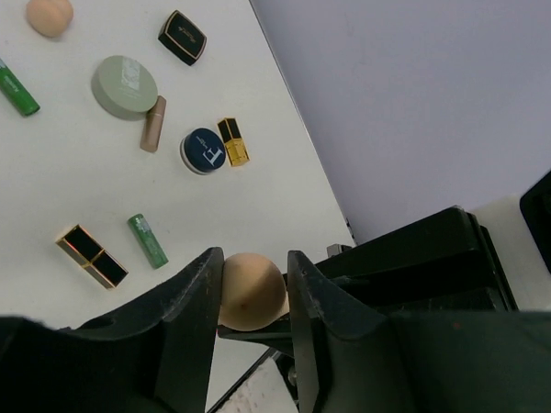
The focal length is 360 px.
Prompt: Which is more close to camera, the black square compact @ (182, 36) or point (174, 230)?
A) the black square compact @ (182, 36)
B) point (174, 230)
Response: B)

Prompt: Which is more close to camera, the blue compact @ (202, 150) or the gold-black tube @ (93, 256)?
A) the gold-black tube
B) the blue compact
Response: A)

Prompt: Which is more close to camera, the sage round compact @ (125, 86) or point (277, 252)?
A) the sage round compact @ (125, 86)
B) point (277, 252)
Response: A)

